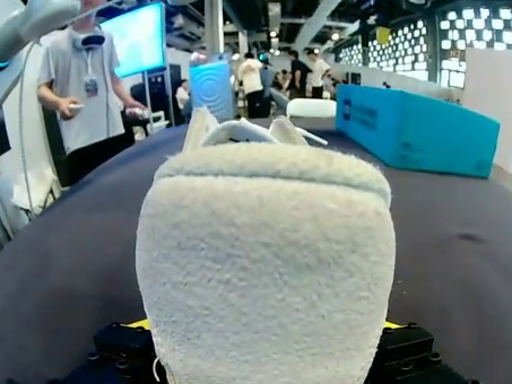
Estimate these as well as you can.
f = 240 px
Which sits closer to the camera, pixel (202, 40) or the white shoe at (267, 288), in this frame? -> The white shoe at (267, 288)
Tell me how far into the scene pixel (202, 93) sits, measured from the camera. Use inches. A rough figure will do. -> About 119in
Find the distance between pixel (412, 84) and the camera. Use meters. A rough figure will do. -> About 4.84m
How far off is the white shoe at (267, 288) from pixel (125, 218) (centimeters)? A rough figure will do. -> About 27cm
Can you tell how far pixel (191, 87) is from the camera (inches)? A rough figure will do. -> About 117in
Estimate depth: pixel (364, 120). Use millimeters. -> About 462mm
